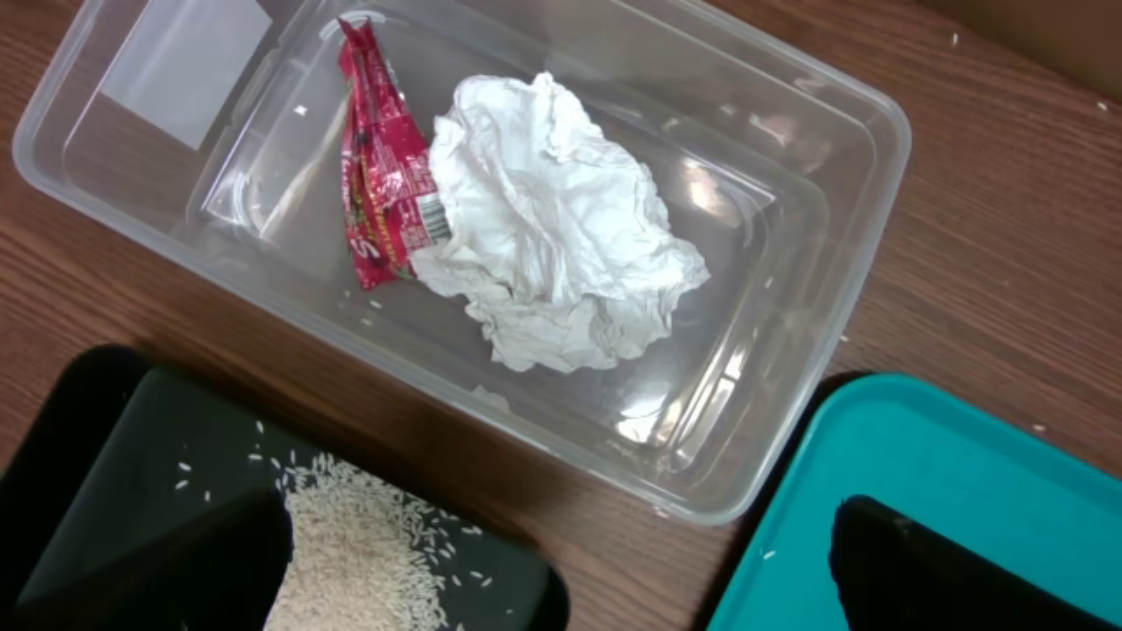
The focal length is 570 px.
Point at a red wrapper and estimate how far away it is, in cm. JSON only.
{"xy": [372, 160], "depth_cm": 30.0}
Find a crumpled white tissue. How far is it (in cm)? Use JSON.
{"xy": [553, 218], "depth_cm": 29.2}
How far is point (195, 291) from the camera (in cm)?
32.1
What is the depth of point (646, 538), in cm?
31.0
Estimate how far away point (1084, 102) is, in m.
0.342
